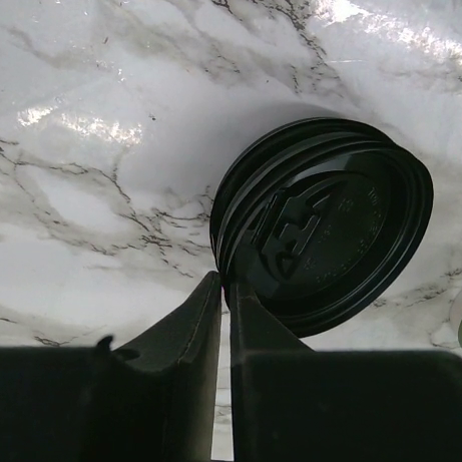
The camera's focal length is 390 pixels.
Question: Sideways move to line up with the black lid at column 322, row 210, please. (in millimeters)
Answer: Right: 39 millimeters.

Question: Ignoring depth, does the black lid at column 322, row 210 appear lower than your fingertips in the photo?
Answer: No.

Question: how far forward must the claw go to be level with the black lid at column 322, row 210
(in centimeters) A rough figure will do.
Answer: 3 centimeters.

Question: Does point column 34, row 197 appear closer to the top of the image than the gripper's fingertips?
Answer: Yes.

